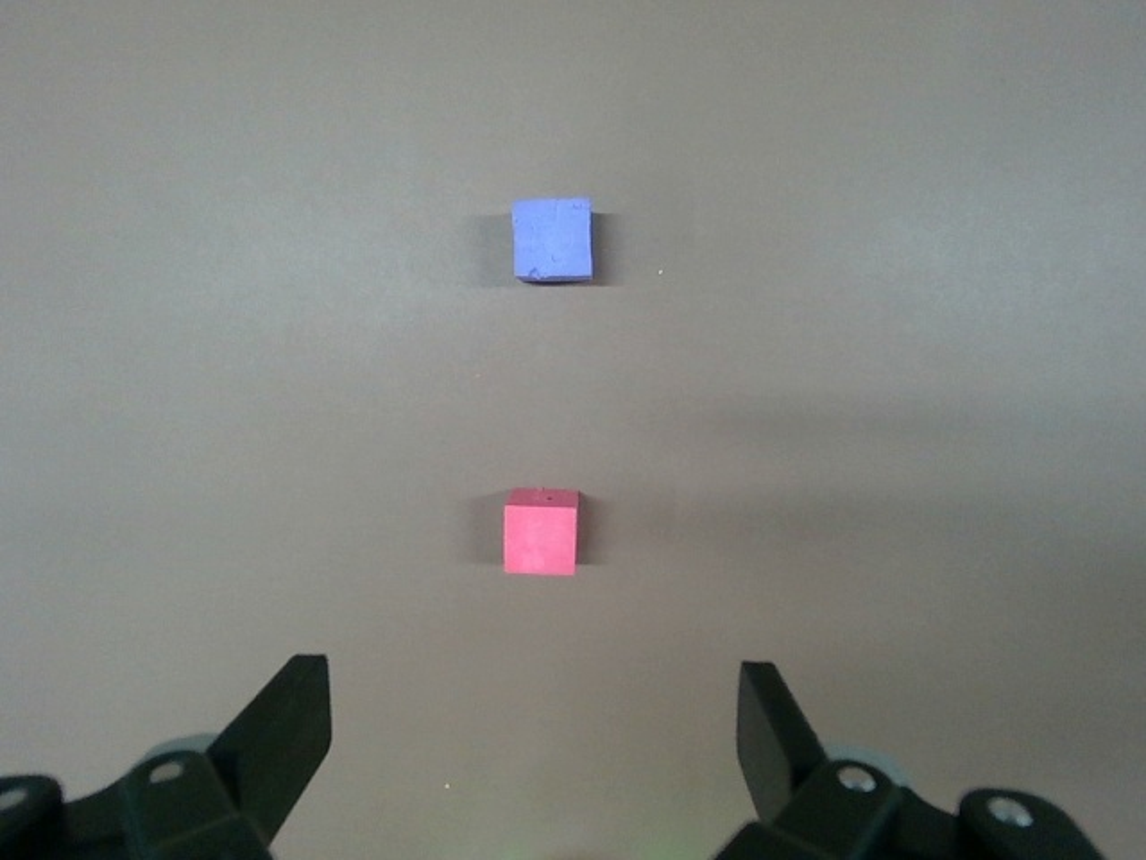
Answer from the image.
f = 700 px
### Edge to edge, how wide is the pinkish-red cube at column 539, row 533? Tell me briefly.
Just about 6.1 centimetres.

### What would you say the width of the purple-blue cube at column 552, row 239 is? Tell me briefly.
Around 6.3 centimetres across.

### Estimate depth: the pinkish-red cube at column 539, row 533. Tell me briefly.
57.8 centimetres from the camera.

### How far away does the purple-blue cube at column 552, row 239 sit from the point where this was shot? Tell me briefly.
54.0 centimetres from the camera.

